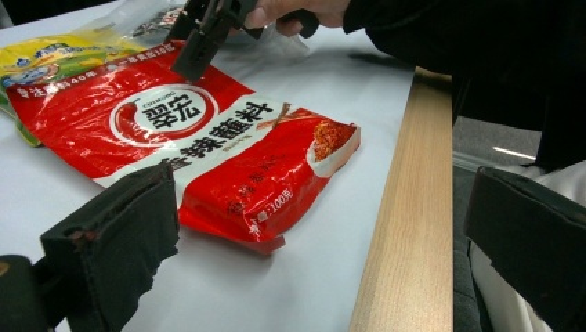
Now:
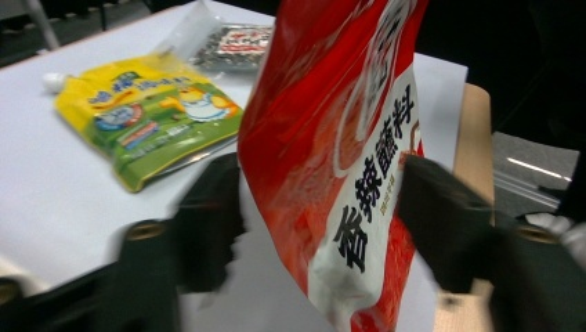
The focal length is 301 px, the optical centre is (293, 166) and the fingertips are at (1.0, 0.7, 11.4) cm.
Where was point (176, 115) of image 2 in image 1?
[92, 69]
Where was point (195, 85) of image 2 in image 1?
[127, 50]
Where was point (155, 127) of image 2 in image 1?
[64, 79]
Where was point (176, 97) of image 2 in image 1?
[101, 58]
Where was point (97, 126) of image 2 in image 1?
[3, 84]
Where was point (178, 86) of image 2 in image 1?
[108, 51]
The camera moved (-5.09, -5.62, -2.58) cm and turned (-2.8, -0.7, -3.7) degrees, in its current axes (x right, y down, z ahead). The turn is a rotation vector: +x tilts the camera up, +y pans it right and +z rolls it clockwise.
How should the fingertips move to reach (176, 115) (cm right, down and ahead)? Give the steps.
Same point in image 1: (92, 69)
Lens distortion: small
Without the rotation = (92, 69) rotated by (2.8, 0.7, 3.7) degrees = (101, 40)
Parallax in x = 101 - 176 = -75 px
Pixels from centre = 101 - 293 = -192 px
Depth = (focal length * move right - pixels from centre * move ahead) / parallax = (301 * (-5.09) - (-192) * (-2.58)) / (-75) = (-1532.09 - 495.36) / (-75) = -2027.45 / (-75) = 27.0 cm
Right of the camera = (x - centre x) * depth / focal length = (176 - 293) * 27.0 / 301 = -10.5 cm
Down from the camera = (y - centre y) * depth / focal length = (115 - 166) * 27.0 / 301 = -4.6 cm
From the fingertips = (right, down, depth) - fingertips = (-10.5, -4.6, 27.0) - (1.0, 0.7, 11.4) = (-11.5, -5.3, 15.6) cm
Between the fingers? no
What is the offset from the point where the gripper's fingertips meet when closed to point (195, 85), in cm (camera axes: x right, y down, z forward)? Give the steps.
Same point in image 1: (127, 50)
Lens distortion: small
Without the rotation = (127, 50) rotated by (2.8, 0.7, 3.7) degrees = (137, 23)
Parallax in y = 23 - 85 = -62 px
Pixels from centre = 23 - 166 = -143 px
Depth = (focal length * move down - pixels from centre * move ahead) / parallax = (301 * (-5.62) - (-143) * (-2.58)) / (-62) = (-1691.62 - 368.94) / (-62) = -2060.56 / (-62) = 33.2 cm
Right of the camera = (x - centre x) * depth / focal length = (195 - 293) * 33.2 / 301 = -10.8 cm
Down from the camera = (y - centre y) * depth / focal length = (85 - 166) * 33.2 / 301 = -8.9 cm
From the fingertips = (right, down, depth) - fingertips = (-10.8, -8.9, 33.2) - (1.0, 0.7, 11.4) = (-11.8, -9.6, 21.8) cm
Between the fingers? no
